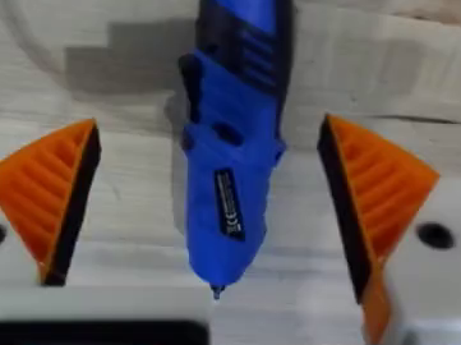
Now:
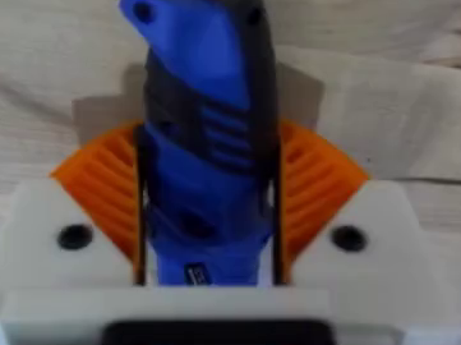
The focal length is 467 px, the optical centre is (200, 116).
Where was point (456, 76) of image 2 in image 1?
[417, 25]
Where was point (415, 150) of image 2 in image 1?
[389, 90]
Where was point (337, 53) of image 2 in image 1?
[326, 5]
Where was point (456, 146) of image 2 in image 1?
[421, 87]
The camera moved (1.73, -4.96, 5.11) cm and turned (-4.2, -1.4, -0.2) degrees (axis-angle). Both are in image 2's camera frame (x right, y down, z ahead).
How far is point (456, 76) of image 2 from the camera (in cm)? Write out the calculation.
Same point in image 1: (417, 25)
Lens distortion: small
With the camera's turn undone = (417, 25) rotated by (4.2, 1.4, 0.2) degrees = (435, -12)
Parallax in y = -12 - 76 = -88 px
Pixels from centre = -12 - 116 = -128 px
Depth = (focal length · move down - pixels from centre · move ahead) / parallax = (467 · (-4.96) - (-128) · 5.11) / (-88) = (-2316.32 - (-654.08)) / (-88) = -1662.24 / (-88) = 18.9 cm
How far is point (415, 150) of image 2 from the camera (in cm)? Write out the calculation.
Same point in image 1: (389, 90)
Lens distortion: small
With the camera's turn undone = (389, 90) rotated by (4.2, 1.4, 0.2) degrees = (404, 56)
Parallax in y = 56 - 150 = -94 px
Pixels from centre = 56 - 116 = -60 px
Depth = (focal length · move down - pixels from centre · move ahead) / parallax = (467 · (-4.96) - (-60) · 5.11) / (-94) = (-2316.32 - (-306.6)) / (-94) = -2009.72 / (-94) = 21.4 cm
